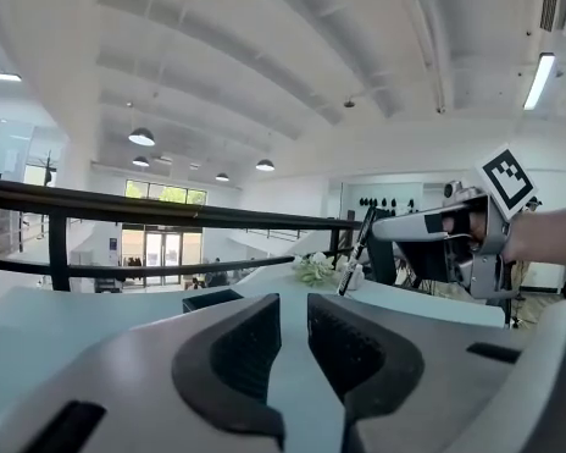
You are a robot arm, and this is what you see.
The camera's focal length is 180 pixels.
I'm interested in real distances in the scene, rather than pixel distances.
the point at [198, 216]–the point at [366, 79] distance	12.8 feet
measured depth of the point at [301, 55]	8.1 feet
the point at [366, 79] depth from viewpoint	8.8 feet
